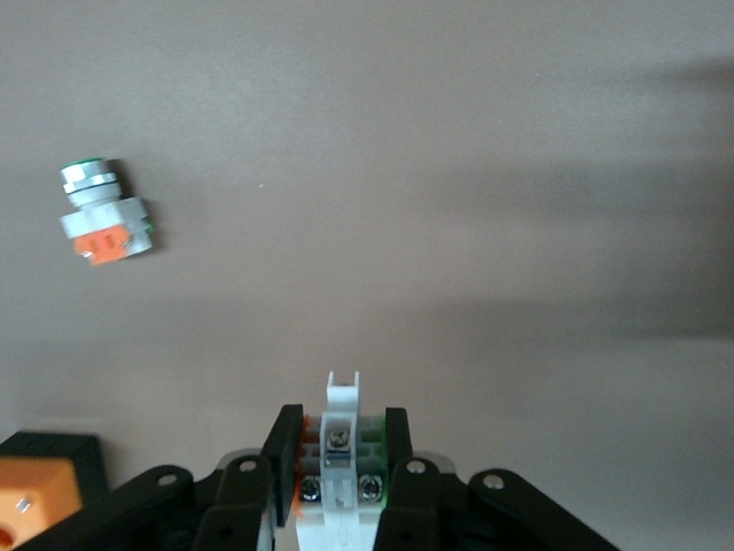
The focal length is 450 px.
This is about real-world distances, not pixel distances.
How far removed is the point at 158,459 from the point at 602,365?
346 mm

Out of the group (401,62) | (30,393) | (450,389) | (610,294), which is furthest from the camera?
(30,393)

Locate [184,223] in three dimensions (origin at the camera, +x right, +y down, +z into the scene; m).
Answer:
(-0.124, -0.038, 0.294)

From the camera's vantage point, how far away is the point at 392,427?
14.3 cm

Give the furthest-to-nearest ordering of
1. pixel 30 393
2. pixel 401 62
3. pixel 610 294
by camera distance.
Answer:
pixel 30 393, pixel 610 294, pixel 401 62

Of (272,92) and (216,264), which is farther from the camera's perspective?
(216,264)

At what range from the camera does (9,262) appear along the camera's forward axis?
31.0 centimetres

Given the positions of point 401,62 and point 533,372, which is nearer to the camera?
point 401,62

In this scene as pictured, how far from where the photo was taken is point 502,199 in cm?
27.9

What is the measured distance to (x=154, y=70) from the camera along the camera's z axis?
0.267 meters

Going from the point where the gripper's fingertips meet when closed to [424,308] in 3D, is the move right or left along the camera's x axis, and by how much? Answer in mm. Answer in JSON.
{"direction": "right", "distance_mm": 47}

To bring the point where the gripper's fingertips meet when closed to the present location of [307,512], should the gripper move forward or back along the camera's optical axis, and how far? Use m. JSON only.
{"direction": "back", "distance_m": 0.028}

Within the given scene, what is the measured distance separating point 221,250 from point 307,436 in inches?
7.25

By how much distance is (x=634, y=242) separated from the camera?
0.282 meters

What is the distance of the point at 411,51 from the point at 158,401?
303 millimetres

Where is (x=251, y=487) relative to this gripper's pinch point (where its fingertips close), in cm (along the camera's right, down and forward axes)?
(-1.9, -1.1, -5.5)

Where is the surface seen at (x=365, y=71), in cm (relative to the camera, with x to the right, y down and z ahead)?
(-0.3, -12.3, 26.1)

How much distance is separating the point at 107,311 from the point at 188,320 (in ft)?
0.197

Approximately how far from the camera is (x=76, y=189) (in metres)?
0.267

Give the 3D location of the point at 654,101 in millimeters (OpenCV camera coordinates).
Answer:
(166, -104, 257)

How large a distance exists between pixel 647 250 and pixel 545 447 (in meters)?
0.158

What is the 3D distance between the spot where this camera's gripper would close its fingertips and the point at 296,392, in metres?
0.171

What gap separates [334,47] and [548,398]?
0.273 metres

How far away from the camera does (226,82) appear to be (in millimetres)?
267

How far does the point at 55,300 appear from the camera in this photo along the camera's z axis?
317 millimetres

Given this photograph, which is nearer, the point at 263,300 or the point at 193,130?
the point at 193,130

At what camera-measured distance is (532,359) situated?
0.310 meters
